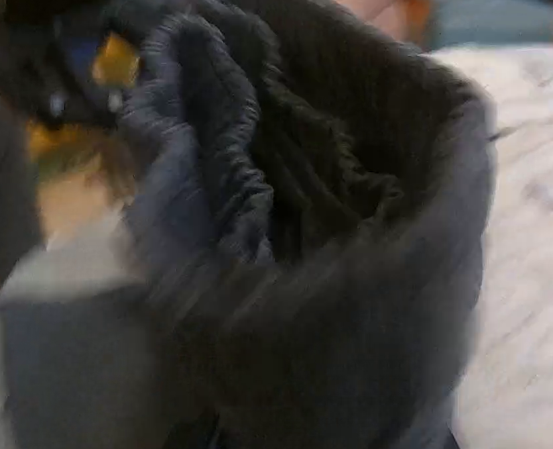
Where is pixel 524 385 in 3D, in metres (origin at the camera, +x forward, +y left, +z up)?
(0.273, -0.205, -0.128)

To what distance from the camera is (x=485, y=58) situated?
0.538m

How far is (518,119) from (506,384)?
0.413 meters

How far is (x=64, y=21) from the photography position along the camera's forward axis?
165 mm

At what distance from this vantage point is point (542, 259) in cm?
36.9

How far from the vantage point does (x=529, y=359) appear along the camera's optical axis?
290mm

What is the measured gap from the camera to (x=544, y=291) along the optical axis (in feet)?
1.116

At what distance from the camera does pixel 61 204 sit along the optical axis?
3.843 feet

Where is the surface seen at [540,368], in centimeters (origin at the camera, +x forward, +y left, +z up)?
(28.2, -22.6, -11.8)

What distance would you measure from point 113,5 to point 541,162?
53.7cm

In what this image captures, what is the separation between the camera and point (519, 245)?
38.3cm

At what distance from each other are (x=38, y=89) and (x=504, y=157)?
0.523 m

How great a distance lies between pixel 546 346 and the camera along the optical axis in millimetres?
297

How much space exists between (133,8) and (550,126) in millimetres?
601

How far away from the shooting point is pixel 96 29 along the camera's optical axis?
0.182 m

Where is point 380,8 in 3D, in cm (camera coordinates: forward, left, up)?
(75.2, -20.2, 46.0)
